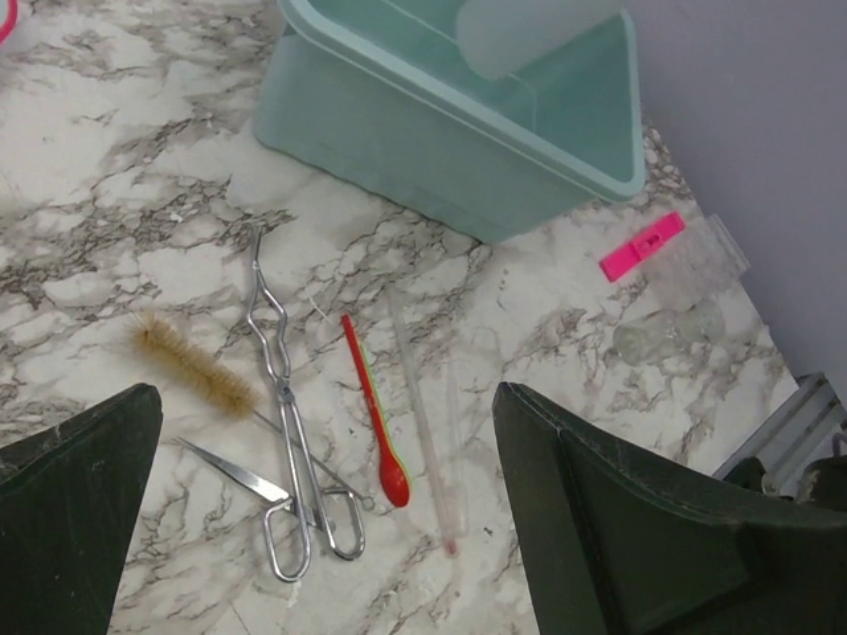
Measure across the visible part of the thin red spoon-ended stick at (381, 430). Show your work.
Physical size ≈ 11.8 cm
Opposite edges: (362, 349), (400, 507)
Apparent size = √((400 - 362)² + (507 - 349)²) = 163 px
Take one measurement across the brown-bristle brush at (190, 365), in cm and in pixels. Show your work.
Physical size ≈ 9.4 cm
Opposite edges: (135, 324), (253, 411)
Apparent size = √((253 - 135)² + (411 - 324)²) = 147 px
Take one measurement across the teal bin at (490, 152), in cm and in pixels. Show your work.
Physical size ≈ 29.0 cm
Opposite edges: (258, 103), (641, 134)
Apparent size = √((641 - 258)² + (134 - 103)²) = 384 px
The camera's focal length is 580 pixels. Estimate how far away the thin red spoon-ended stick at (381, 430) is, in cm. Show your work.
Distance from the camera = focal length × physical size / apparent size = 580 × 11.8 / 163 = 42.0 cm
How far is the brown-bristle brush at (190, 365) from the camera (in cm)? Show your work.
Distance from the camera = focal length × physical size / apparent size = 580 × 9.4 / 147 = 37.1 cm
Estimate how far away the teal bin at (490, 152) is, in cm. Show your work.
Distance from the camera = focal length × physical size / apparent size = 580 × 29.0 / 384 = 43.8 cm
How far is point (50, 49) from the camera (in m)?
0.399
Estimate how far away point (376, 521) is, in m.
0.402
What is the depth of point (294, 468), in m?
0.380
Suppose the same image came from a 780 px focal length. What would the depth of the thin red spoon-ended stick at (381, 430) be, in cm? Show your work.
Distance from the camera = focal length × physical size / apparent size = 780 × 11.8 / 163 = 56.5 cm
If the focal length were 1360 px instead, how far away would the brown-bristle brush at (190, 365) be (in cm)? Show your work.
Distance from the camera = focal length × physical size / apparent size = 1360 × 9.4 / 147 = 87.0 cm
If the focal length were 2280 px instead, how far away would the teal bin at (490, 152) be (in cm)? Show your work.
Distance from the camera = focal length × physical size / apparent size = 2280 × 29.0 / 384 = 172.2 cm
